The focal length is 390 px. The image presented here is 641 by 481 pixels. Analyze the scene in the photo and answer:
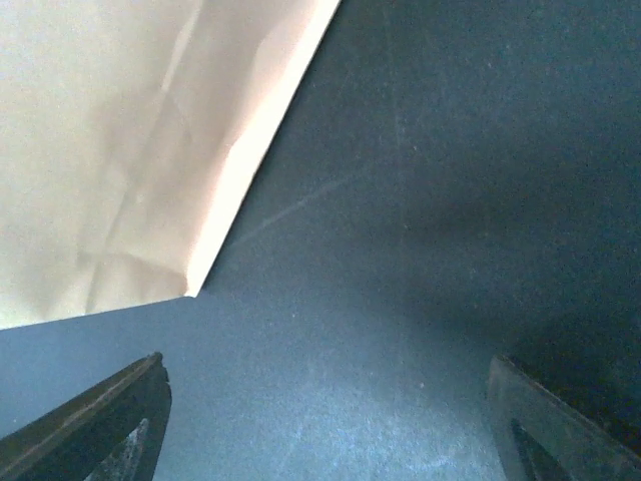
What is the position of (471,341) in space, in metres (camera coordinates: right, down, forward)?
(0.044, 0.028, 0.110)

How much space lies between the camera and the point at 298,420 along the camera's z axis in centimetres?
14.3

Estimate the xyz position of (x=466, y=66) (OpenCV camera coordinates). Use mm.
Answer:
(44, -52, 115)

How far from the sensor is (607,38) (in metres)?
0.095

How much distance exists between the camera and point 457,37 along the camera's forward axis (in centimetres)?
11.7

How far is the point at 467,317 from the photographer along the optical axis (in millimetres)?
111

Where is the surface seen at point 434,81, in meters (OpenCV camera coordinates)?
(0.036, -0.049, 0.120)

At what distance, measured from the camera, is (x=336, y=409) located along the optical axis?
0.134 meters

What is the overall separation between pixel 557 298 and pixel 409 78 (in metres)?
0.078

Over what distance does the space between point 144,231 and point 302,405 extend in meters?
0.083

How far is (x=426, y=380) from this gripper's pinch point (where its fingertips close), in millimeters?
37

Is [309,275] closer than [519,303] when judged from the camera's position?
No

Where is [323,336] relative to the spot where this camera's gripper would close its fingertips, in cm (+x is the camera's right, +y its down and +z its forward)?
(0.0, 0.0, 4.3)

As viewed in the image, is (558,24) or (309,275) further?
(309,275)

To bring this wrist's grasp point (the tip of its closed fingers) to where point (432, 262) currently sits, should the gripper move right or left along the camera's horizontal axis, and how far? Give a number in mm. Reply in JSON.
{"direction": "right", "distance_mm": 32}

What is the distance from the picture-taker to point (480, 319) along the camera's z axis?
109mm

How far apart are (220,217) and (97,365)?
5.48 inches

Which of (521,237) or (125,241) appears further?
(125,241)

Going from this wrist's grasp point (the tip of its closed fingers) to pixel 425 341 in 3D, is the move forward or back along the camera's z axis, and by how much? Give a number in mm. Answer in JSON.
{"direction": "forward", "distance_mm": 22}

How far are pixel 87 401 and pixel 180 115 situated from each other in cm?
8.2

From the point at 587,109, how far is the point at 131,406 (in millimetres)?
124

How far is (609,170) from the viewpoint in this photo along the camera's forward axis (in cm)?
9.4

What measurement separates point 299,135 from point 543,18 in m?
0.083

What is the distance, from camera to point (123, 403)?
72 mm

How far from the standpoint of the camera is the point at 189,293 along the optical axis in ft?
0.563
